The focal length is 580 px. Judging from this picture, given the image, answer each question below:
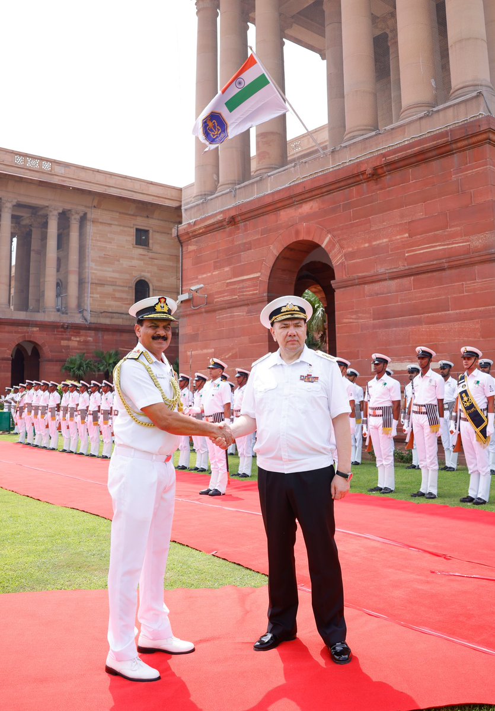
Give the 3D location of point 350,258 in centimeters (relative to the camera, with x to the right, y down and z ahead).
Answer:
(268, -251, 1499)

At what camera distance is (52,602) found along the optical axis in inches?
171

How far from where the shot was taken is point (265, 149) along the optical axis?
1923cm

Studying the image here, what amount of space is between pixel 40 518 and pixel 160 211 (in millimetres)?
34153

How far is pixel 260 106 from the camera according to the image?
15.6 meters

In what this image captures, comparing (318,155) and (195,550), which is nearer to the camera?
(195,550)

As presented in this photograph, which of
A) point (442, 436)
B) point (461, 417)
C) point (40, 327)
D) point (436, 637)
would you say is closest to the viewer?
point (436, 637)

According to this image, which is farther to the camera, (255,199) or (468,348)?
(255,199)

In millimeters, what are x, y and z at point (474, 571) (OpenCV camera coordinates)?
(2019, 1918, 5125)

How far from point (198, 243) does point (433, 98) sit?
28.0 feet

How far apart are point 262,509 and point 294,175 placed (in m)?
14.8

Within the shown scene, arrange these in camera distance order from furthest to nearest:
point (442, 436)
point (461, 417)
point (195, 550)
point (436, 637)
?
point (442, 436) → point (461, 417) → point (195, 550) → point (436, 637)

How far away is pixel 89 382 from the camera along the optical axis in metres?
34.9

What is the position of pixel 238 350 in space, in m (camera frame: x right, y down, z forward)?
(-0.30, -0.17, 18.05)

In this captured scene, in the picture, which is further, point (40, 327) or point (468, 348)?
point (40, 327)

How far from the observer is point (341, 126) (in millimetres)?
19719

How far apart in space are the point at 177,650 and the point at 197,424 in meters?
1.38

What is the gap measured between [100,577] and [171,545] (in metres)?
1.14

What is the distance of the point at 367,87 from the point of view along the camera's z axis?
16781 mm

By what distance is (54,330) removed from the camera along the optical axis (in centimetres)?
3475

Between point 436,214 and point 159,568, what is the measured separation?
38.4 feet

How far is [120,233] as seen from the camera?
126ft

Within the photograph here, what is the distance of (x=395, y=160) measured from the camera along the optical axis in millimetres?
14023
